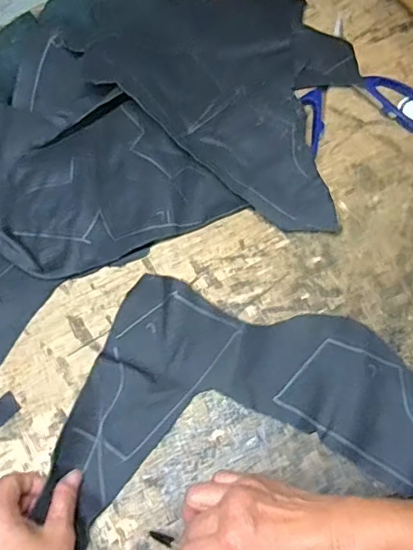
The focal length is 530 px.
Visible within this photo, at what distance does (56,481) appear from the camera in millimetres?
406

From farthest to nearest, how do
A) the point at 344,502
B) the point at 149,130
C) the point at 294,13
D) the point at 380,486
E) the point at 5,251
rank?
the point at 294,13 > the point at 149,130 > the point at 5,251 > the point at 380,486 > the point at 344,502

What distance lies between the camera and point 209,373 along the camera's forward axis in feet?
1.46

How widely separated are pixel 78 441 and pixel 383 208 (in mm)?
345

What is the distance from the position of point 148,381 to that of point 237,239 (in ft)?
0.50

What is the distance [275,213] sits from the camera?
488 mm

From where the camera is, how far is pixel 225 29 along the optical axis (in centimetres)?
56.0

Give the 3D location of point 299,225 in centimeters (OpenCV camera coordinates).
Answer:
(8.5, -4.5, 48.5)

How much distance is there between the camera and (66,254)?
47.6 cm

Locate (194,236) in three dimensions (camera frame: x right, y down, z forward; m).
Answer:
(-0.011, -0.036, 0.494)

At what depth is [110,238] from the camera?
0.48m

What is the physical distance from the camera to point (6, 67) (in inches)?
20.61

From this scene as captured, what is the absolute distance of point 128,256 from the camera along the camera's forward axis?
0.48m

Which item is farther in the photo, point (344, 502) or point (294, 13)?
point (294, 13)

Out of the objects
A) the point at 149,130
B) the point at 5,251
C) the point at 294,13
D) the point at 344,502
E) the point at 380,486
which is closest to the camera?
the point at 344,502

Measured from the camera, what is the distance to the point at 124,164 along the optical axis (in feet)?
1.66

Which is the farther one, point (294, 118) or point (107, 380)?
point (294, 118)

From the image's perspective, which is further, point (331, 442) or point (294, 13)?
point (294, 13)

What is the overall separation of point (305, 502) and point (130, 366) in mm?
178

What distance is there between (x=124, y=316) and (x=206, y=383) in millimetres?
93

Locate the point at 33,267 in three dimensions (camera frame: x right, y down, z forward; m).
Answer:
(-0.153, -0.007, 0.469)

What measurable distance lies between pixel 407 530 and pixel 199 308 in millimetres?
231

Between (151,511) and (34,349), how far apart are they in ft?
0.55
